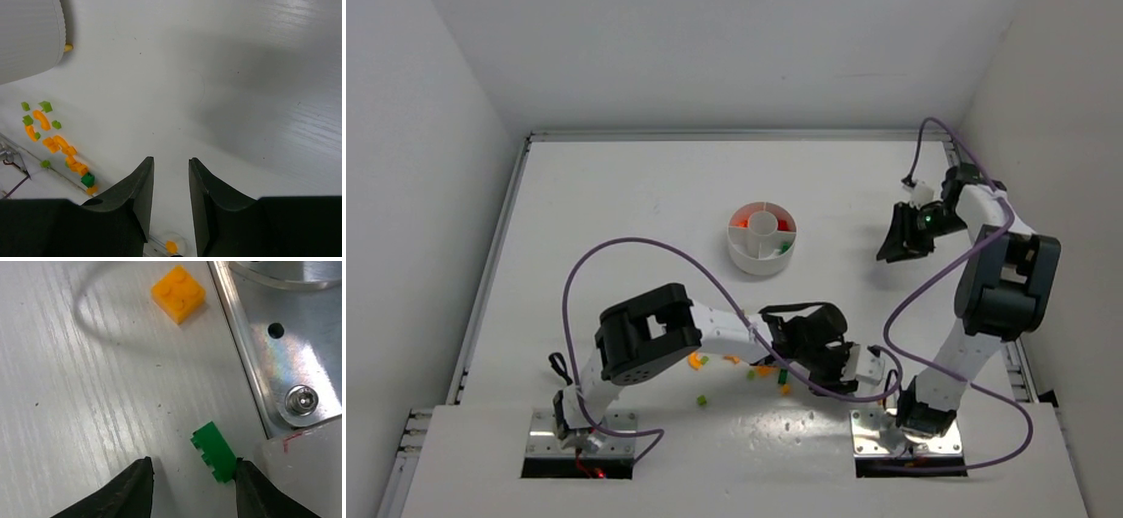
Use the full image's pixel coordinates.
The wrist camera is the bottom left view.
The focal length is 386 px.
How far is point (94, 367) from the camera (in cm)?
15.8
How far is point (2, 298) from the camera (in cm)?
15.8
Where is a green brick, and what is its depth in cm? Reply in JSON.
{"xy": [214, 450], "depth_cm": 15.6}
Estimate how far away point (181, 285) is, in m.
0.155
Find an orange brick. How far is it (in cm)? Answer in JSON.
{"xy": [178, 292], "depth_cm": 15.5}
